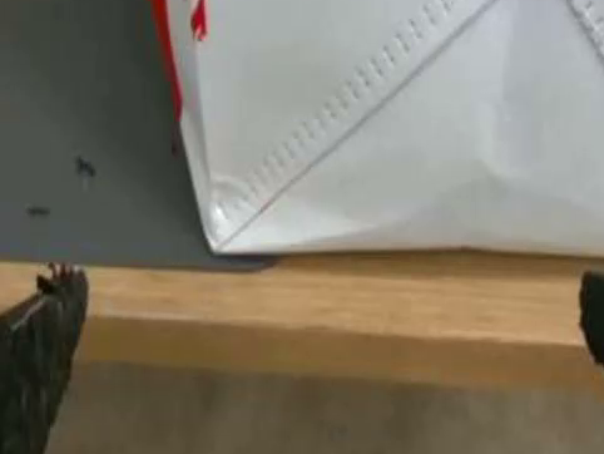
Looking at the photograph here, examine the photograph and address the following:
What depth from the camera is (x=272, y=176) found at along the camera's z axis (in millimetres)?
227

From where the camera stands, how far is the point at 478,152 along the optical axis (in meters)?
0.208

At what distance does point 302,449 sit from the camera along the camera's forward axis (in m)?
1.041

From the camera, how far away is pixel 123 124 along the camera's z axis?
316 millimetres

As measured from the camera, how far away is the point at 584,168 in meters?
0.209

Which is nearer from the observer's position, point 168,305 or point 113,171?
point 168,305

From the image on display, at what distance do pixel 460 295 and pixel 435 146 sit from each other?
1.98 inches

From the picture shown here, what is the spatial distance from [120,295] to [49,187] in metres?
0.078

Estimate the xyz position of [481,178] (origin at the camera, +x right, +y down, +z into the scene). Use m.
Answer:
(0.062, -0.012, 0.213)

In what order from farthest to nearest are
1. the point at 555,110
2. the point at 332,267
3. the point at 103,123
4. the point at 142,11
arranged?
1. the point at 142,11
2. the point at 103,123
3. the point at 332,267
4. the point at 555,110

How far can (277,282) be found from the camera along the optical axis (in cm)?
24.1

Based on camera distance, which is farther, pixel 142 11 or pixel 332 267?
pixel 142 11

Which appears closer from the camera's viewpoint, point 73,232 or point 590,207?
point 590,207

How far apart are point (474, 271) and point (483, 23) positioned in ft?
0.263

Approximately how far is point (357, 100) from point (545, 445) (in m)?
0.996

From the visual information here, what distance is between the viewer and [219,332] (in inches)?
9.20

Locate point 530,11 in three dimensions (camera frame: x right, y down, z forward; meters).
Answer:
(0.067, -0.047, 0.185)

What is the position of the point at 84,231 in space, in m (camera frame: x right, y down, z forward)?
(-0.096, 0.002, 0.268)

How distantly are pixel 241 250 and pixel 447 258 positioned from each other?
0.269 ft

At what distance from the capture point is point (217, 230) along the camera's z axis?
0.242 metres

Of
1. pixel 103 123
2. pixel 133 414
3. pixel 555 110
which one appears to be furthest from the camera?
pixel 133 414

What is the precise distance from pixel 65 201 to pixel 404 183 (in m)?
0.160

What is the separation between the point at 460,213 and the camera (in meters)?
0.222
